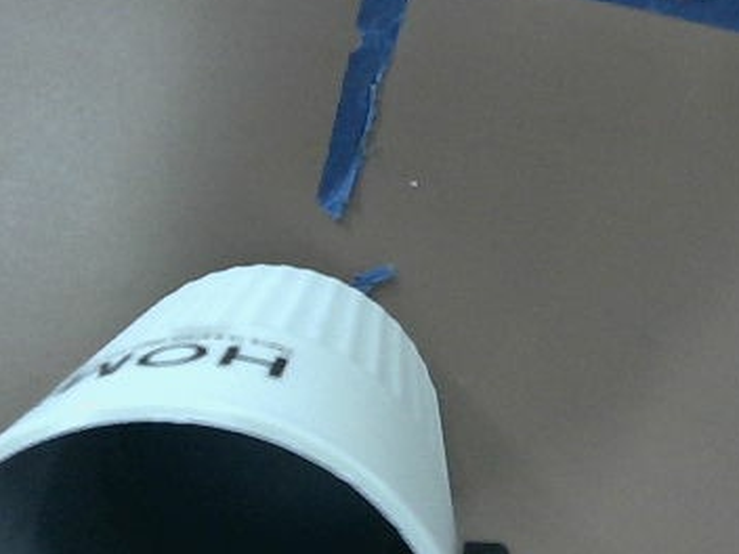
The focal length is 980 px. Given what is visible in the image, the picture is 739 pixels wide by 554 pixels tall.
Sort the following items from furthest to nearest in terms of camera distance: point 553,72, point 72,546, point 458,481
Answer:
point 458,481 > point 553,72 > point 72,546

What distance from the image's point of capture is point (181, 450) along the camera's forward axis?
0.767ft

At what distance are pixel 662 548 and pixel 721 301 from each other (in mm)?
65

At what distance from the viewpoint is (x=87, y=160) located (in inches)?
9.05

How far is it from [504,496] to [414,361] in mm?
52

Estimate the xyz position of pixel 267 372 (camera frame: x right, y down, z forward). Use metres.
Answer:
(-0.016, 0.015, 0.155)

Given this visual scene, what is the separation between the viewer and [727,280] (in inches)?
9.08

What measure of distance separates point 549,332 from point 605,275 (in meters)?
0.019

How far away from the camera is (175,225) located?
9.16 inches

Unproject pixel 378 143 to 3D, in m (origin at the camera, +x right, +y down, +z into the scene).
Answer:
(0.002, -0.031, 0.227)

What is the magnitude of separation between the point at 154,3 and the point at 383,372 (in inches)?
4.00

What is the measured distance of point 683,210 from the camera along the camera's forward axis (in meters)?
0.227

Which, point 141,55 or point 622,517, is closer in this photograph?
point 141,55

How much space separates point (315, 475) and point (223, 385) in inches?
3.70

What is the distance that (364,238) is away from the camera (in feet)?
0.760

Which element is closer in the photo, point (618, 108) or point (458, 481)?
point (618, 108)

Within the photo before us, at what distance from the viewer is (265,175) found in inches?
9.02

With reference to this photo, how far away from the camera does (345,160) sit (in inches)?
8.96

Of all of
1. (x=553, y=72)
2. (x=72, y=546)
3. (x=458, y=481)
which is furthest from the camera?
(x=458, y=481)

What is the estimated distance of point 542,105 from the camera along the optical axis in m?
0.223

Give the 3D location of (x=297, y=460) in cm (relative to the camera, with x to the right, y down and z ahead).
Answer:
(-1.7, 4.4, 23.5)

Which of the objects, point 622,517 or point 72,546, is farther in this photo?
point 622,517

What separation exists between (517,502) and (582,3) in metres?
0.121
